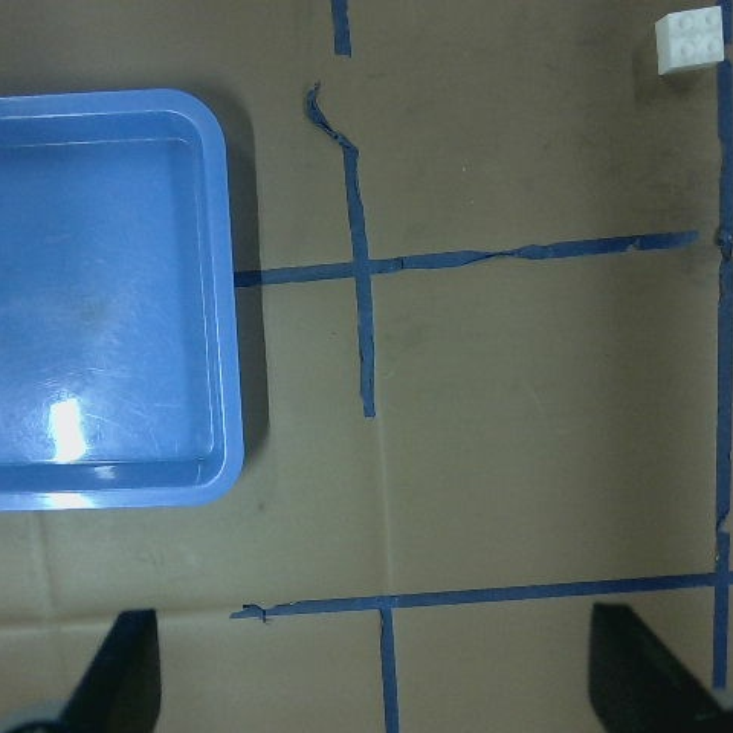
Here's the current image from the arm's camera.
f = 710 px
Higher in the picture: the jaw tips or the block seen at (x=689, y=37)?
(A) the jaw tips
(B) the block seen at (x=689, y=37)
(B)
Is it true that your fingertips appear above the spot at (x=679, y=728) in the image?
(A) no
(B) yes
(B)
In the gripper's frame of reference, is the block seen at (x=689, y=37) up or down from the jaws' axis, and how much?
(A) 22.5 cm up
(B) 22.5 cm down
(A)
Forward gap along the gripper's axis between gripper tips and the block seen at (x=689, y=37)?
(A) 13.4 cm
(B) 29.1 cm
(B)
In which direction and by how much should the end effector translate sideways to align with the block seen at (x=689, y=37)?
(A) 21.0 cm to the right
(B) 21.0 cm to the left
(A)
